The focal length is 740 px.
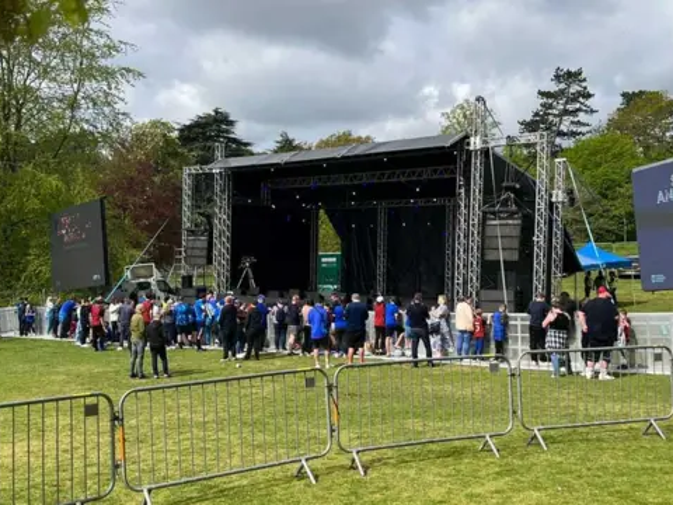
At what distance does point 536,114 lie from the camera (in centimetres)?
7461

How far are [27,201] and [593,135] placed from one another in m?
50.4

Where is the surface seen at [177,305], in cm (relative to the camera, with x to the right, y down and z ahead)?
(-404, 134, 1903)

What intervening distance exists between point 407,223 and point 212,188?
7588mm

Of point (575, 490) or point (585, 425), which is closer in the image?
point (575, 490)

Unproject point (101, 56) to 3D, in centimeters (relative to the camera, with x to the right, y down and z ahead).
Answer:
(-1018, -850, 3262)

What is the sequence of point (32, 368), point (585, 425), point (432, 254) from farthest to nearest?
1. point (432, 254)
2. point (32, 368)
3. point (585, 425)

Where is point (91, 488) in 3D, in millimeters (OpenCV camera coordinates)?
(-2067, 2000, 6360)

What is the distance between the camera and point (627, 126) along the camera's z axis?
62.7 metres

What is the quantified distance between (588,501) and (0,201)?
98.4ft

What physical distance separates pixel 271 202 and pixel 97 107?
1088 centimetres

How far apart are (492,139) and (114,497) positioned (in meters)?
15.0

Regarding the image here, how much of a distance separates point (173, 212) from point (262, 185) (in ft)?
80.0

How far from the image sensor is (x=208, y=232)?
2588cm

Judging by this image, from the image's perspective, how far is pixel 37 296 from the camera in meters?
30.9

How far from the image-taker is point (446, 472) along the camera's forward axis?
6.57 m

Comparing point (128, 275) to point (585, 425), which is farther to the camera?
point (128, 275)

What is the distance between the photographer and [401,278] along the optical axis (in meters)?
28.9

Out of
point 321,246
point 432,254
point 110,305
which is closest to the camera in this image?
point 110,305

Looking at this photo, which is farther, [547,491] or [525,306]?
[525,306]

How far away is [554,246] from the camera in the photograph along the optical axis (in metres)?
19.8

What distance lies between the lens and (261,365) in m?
15.3

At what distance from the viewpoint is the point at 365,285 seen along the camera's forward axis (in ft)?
99.3
